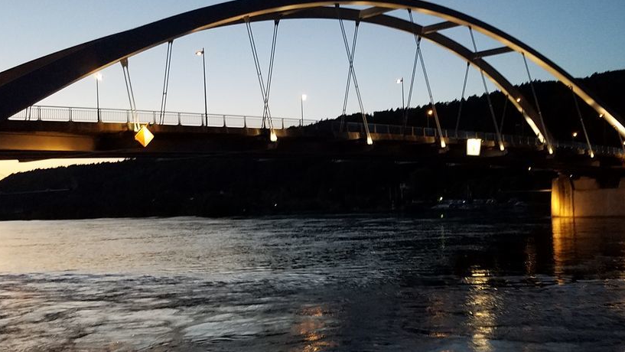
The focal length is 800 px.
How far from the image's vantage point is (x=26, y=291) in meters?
27.4

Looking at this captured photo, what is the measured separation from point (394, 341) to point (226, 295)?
10248mm

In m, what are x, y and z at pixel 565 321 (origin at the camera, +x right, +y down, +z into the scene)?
(5.15, 2.96, 15.97)

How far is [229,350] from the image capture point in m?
14.1

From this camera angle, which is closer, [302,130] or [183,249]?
[302,130]

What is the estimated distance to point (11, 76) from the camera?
27598 millimetres

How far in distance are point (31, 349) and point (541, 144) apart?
183 ft

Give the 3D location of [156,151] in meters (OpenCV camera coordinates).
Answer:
(-6.96, -1.12, 36.50)

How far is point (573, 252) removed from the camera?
123 feet

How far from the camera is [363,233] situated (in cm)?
6552

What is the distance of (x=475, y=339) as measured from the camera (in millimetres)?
14129

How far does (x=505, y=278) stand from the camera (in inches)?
1008

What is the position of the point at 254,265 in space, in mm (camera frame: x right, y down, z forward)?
(-2531, 3953, 35569)

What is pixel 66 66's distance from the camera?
27318 millimetres

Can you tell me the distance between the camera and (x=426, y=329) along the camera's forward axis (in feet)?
50.8

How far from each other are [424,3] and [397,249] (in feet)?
48.7

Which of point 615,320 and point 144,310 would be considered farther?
point 144,310

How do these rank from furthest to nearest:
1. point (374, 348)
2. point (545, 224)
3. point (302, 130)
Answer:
point (545, 224)
point (302, 130)
point (374, 348)

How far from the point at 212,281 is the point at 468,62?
124 feet

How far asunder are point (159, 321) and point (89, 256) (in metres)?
29.3

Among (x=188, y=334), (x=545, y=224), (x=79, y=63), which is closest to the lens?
(x=188, y=334)

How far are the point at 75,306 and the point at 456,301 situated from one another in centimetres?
1026

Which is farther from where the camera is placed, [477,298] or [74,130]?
[74,130]
